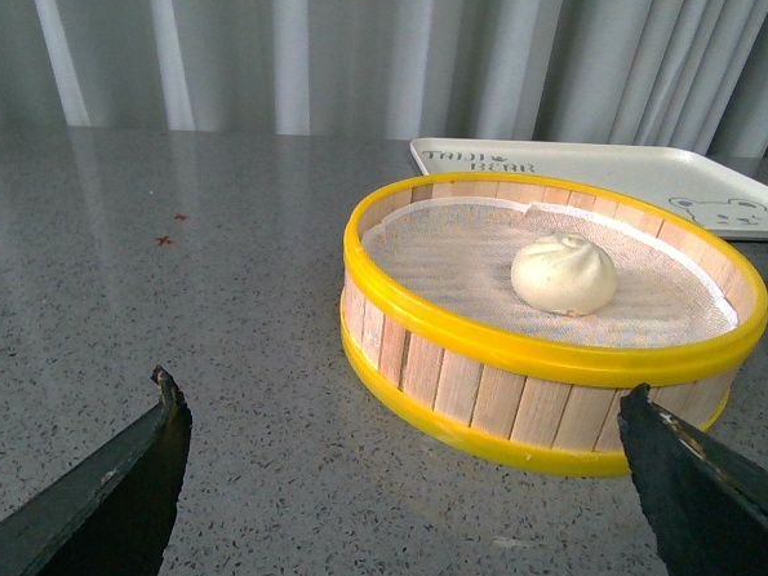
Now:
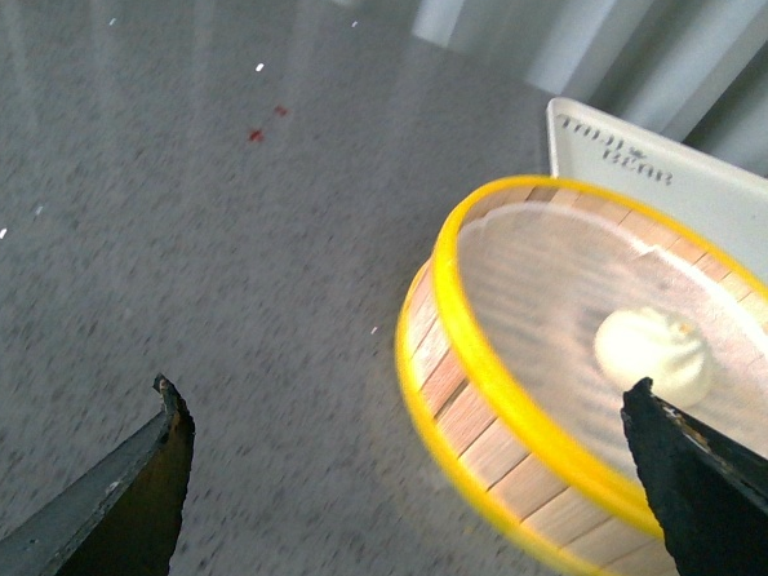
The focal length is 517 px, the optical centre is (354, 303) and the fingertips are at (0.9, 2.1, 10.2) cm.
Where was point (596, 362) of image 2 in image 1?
[520, 298]
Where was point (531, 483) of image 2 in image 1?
[497, 393]
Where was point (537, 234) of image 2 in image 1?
[433, 227]
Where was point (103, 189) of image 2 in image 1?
[33, 319]
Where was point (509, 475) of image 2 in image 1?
[479, 397]
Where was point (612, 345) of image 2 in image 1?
[523, 275]
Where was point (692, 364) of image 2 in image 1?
[592, 262]
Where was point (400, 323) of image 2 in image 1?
[344, 332]
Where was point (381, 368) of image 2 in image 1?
[340, 374]
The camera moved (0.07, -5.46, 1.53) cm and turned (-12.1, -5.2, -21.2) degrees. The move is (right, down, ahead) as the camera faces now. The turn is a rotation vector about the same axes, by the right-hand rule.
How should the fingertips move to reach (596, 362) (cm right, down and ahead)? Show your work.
Match in image 1: (520, 298)
Lens distortion: small
Corrected for the turn = (520, 298) rotated by (12.1, 5.2, 21.2) degrees = (585, 260)
Parallax in y = 260 - 362 = -102 px
Pixels from centre = 260 - 303 = -43 px
Depth = (focal length * move down - pixels from centre * move ahead) / parallax = (517 * (-5.46) - (-43) * 1.53) / (-102) = (-2822.82 - (-65.79)) / (-102) = -2757.03 / (-102) = 27.0 cm
Right of the camera: about 12.8 cm
Down from the camera: about 3.1 cm
Offset = (right, down, depth) - fingertips = (12.8, 3.1, 27.0) - (0.9, 2.1, 10.2) = (11.9, 1.0, 16.8) cm
Between the fingers? no
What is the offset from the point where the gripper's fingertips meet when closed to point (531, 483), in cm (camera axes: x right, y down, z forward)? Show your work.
Match in image 1: (497, 393)
Lens distortion: small
Corrected for the turn = (497, 393) rotated by (12.1, 5.2, 21.2) degrees = (521, 340)
Parallax in y = 340 - 483 = -143 px
Pixels from centre = 340 - 303 = 37 px
Depth = (focal length * move down - pixels from centre * move ahead) / parallax = (517 * (-5.46) - 37 * 1.53) / (-143) = (-2822.82 - 56.61) / (-143) = -2879.43 / (-143) = 20.1 cm
Right of the camera = (x - centre x) * depth / focal length = (531 - 354) * 20.1 / 517 = 6.9 cm
Down from the camera = (y - centre y) * depth / focal length = (483 - 303) * 20.1 / 517 = 7.0 cm
Offset = (right, down, depth) - fingertips = (6.9, 7.0, 20.1) - (0.9, 2.1, 10.2) = (6.0, 4.9, 9.9) cm
Between the fingers? no
